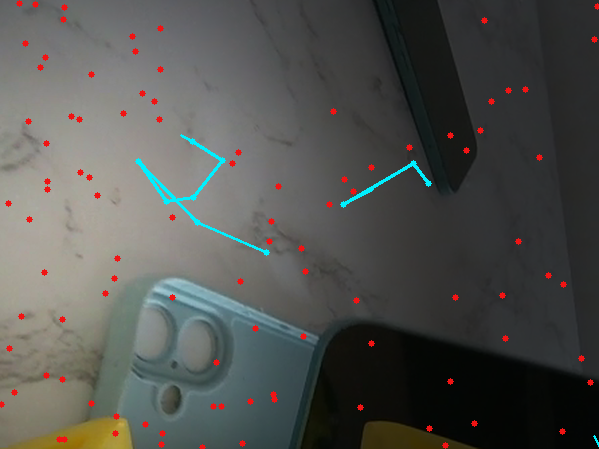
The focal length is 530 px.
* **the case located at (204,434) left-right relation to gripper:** Left
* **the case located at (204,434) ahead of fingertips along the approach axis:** 4.4 cm
